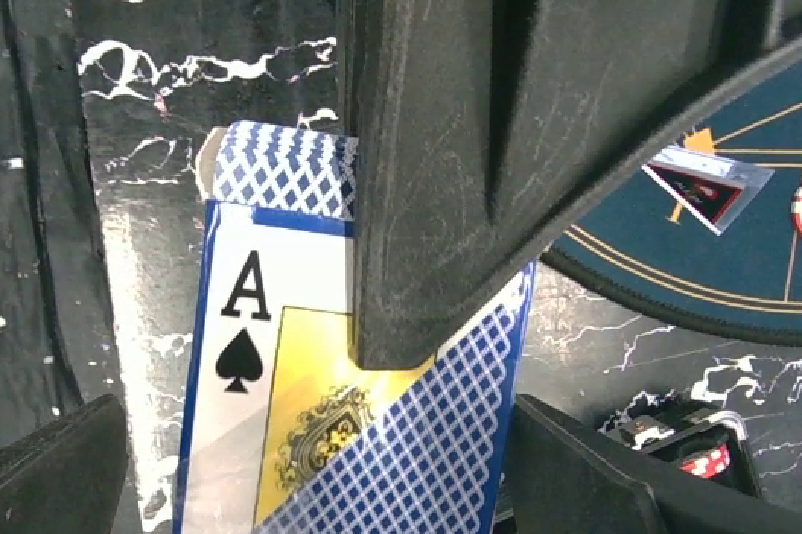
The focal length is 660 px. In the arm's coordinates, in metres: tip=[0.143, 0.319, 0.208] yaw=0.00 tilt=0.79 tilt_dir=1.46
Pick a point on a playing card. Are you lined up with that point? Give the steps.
Playing card: pixel (341, 466)
Spot straight below the gripper: (313, 404)
Error right in the picture ≈ 0.003 m
Error up in the picture ≈ -0.007 m
Picture right, in the arm's axes = (cos(yaw), sin(yaw)) = (cos(0.00), sin(0.00)) = (1.000, 0.000)
Picture up, in the arm's axes = (-sin(yaw), cos(yaw)) = (0.000, 1.000)
Move = error right × picture right + error up × picture up = 0.003 × (1.000, 0.000) + (-0.007) × (0.000, 1.000) = (0.003, -0.007) m
Target = tip + move = (0.143, 0.319) + (0.003, -0.007) = (0.146, 0.312) m
Distance to move = √(0.003² + (-0.007)²) = 0.008 m
Lined up (within 0.02 m)? 0.008 < 0.02, so yes
